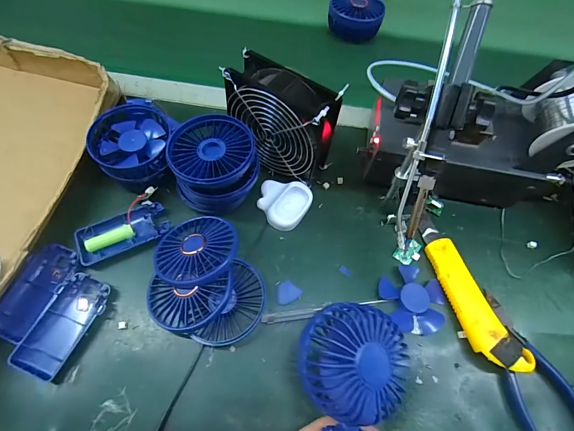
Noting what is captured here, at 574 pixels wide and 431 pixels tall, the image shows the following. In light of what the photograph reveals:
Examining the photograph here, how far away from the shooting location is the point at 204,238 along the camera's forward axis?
346 millimetres

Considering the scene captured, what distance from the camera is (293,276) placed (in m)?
0.362

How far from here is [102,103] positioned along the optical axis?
39.8 cm

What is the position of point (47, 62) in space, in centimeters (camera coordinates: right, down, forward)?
(-31.9, -20.4, 44.5)

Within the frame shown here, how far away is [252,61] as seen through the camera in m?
0.355

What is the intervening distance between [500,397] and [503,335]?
0.195ft

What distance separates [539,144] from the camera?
0.320 meters

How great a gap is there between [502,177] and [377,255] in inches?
6.10

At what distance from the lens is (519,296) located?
36.2cm

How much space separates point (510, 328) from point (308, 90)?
317mm

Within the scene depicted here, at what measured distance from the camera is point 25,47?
422mm

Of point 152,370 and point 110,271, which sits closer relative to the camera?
point 152,370

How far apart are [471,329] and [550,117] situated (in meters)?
0.222

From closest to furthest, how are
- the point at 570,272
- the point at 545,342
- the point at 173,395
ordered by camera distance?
the point at 173,395
the point at 545,342
the point at 570,272

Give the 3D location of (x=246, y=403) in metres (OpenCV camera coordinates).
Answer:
(-0.037, 0.172, 0.306)

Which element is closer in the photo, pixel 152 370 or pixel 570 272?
pixel 152 370

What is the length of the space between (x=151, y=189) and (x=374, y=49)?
1.391ft

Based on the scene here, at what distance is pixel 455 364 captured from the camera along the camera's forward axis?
331mm

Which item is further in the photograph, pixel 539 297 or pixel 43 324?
pixel 539 297

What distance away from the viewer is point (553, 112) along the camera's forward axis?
0.328m

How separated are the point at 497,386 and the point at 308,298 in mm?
199

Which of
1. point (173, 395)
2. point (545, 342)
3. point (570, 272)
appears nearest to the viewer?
point (173, 395)

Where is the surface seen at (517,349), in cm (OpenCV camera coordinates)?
(21.7, 12.6, 31.4)
